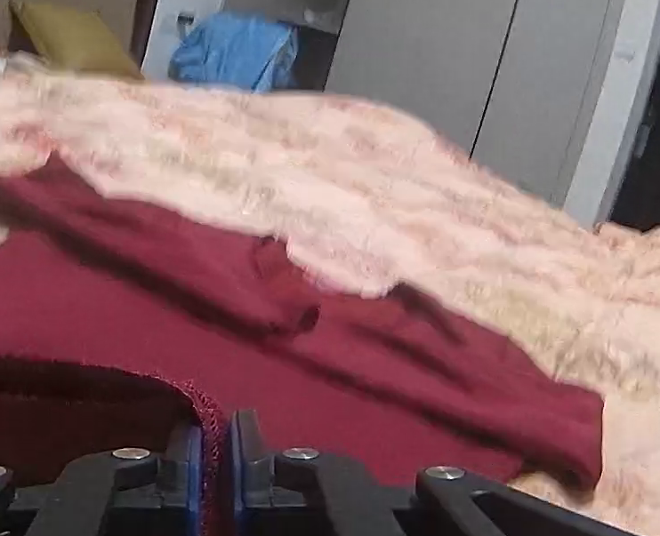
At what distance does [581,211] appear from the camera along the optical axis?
9.481 feet

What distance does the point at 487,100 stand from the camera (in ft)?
9.78

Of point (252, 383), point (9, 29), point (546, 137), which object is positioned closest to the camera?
point (252, 383)

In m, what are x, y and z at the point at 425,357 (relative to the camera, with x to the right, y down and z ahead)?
(0.073, 0.067, 0.497)

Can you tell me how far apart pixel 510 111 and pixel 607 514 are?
2783 mm

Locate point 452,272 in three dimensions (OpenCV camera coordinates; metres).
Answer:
(0.147, 0.005, 0.789)

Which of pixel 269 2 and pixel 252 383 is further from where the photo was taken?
pixel 269 2

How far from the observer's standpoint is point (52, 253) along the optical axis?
1.575 feet

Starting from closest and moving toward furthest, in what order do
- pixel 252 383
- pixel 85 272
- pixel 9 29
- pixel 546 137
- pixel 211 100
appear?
1. pixel 252 383
2. pixel 85 272
3. pixel 211 100
4. pixel 9 29
5. pixel 546 137

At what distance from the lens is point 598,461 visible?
408 mm

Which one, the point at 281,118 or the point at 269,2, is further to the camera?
the point at 269,2

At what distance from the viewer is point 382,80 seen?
10.395ft

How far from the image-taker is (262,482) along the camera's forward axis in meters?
0.10

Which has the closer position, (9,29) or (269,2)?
(9,29)

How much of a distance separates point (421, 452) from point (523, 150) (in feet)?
9.13

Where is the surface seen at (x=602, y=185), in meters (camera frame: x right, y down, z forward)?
(1.248, -0.365, 2.833)

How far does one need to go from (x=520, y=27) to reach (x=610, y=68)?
0.46m

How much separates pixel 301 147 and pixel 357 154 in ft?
0.65

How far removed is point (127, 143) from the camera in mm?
932

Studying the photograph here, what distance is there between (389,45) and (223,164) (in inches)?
94.01

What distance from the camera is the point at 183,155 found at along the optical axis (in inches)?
36.66

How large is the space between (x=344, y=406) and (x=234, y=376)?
7.2 cm

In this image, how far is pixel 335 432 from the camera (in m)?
0.37
